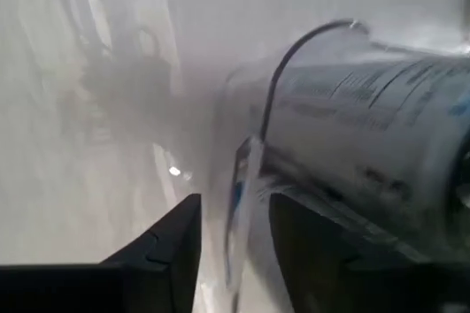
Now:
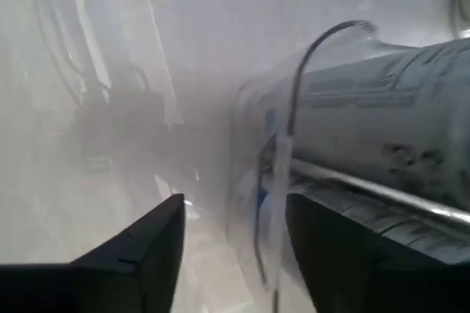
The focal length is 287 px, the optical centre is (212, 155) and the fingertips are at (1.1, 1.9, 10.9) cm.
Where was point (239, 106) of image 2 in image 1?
[228, 94]
